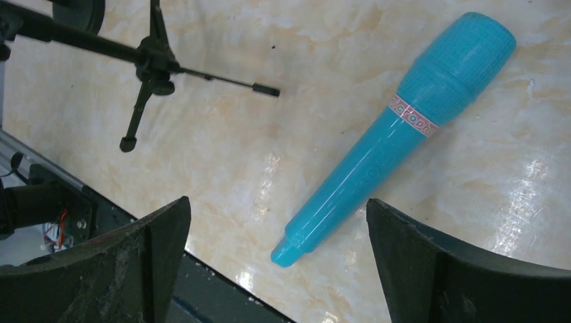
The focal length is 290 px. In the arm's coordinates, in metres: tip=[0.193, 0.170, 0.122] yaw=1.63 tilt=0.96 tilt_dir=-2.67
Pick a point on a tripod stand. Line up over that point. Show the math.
Tripod stand: pixel (24, 23)
Spot straight below the gripper: (331, 189)
Error right in the picture ≈ -0.141 m
Error up in the picture ≈ 0.101 m
Picture right, in the arm's axes = (cos(yaw), sin(yaw)) = (cos(1.63), sin(1.63)) = (-0.059, 0.998)
Picture up, in the arm's axes = (-sin(yaw), cos(yaw)) = (-0.998, -0.059)
Move = error right × picture right + error up × picture up = -0.141 × (-0.059, 0.998) + 0.101 × (-0.998, -0.059) = (-0.092, -0.147) m
Goal = tip + move = (0.193, 0.170) + (-0.092, -0.147) = (0.101, 0.023) m
Length of the move = √((-0.092)² + (-0.147)²) = 0.173 m
Lined up to begin with (within 0.02 m)? 0.173 ≥ 0.02, so no
